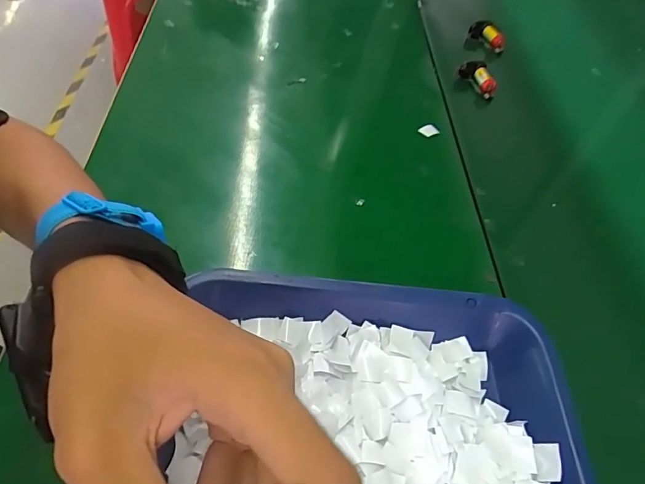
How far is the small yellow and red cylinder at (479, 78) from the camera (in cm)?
52.1
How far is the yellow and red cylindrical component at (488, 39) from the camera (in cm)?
58.4
